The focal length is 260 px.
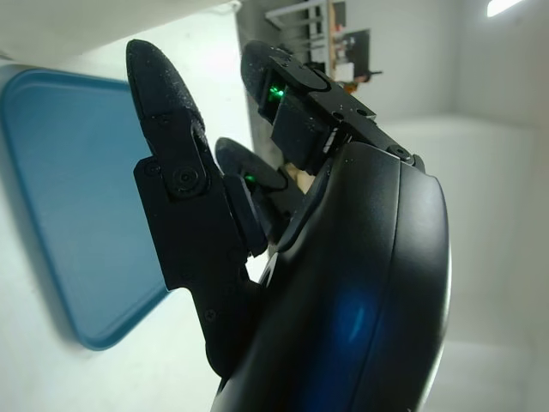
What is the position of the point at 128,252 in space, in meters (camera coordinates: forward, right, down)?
(0.268, -0.143, 0.053)

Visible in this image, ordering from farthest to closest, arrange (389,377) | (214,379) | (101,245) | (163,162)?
(214,379), (101,245), (163,162), (389,377)

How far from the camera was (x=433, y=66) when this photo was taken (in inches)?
132.35

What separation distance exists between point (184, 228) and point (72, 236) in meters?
0.201

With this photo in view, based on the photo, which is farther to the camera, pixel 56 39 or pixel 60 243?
pixel 60 243

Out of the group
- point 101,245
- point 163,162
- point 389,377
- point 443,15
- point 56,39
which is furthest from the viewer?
point 443,15

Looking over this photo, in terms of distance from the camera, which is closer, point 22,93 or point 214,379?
point 22,93

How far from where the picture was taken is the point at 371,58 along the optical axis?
364.3 centimetres

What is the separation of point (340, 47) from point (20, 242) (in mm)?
4418

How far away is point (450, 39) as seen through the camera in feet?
10.346

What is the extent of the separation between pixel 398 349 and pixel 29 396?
0.891 ft

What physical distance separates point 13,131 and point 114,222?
10.8 cm

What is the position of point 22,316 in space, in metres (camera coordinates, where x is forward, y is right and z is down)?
(0.183, -0.177, 0.084)

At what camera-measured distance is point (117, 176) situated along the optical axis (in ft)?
0.842

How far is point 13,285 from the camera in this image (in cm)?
17.7

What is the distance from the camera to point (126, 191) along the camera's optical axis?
0.266m

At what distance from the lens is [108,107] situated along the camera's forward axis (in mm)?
246

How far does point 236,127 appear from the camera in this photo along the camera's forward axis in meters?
0.543

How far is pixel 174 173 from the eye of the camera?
7.2cm

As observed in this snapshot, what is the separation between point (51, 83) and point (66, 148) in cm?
5.0

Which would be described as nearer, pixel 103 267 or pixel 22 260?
pixel 22 260

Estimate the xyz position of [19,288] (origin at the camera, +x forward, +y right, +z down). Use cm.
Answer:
(18.1, -17.7, 6.3)

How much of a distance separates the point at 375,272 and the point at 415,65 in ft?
14.296
